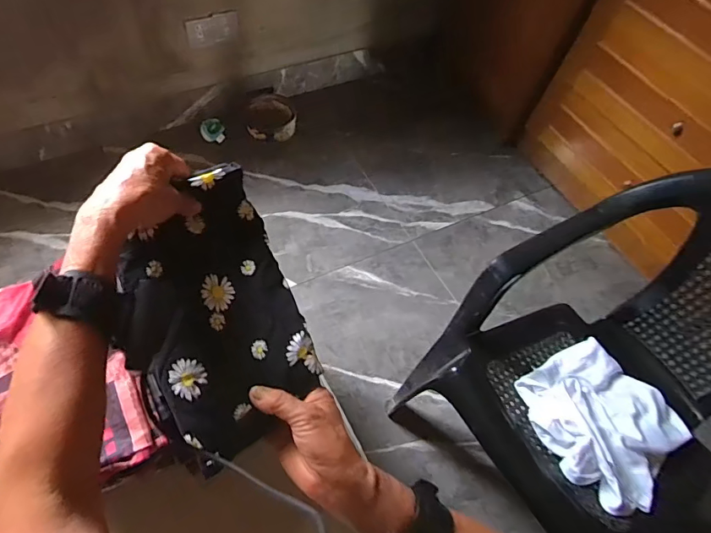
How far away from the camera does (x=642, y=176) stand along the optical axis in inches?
74.92

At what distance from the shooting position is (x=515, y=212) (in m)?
2.133

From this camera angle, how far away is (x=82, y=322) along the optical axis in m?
0.309

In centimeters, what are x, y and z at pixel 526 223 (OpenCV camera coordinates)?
(71.9, -18.4, 210.7)

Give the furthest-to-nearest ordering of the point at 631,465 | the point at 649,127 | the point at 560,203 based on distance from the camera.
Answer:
the point at 560,203 → the point at 649,127 → the point at 631,465

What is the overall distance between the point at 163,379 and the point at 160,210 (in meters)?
0.151

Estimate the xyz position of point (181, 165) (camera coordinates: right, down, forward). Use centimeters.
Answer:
(-16.8, -9.7, 43.8)

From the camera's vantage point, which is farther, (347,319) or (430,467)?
(347,319)

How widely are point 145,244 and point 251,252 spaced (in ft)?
0.337

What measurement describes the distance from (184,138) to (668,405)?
1666mm

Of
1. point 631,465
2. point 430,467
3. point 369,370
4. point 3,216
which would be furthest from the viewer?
point 3,216

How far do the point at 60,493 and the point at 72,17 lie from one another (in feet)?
5.010

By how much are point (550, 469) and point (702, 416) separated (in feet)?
1.146

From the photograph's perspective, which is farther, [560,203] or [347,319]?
[560,203]

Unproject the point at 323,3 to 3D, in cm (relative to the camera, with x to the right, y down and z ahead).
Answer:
(-13.5, -105.6, 189.6)

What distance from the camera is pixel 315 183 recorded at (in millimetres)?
1839

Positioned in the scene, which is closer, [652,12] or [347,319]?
[347,319]

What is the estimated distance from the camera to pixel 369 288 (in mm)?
1548

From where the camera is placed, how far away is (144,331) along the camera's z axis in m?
0.351

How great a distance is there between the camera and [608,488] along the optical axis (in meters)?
0.825

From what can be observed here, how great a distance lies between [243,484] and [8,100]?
4.737 feet

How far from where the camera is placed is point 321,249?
5.242ft

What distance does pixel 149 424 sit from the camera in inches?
19.21
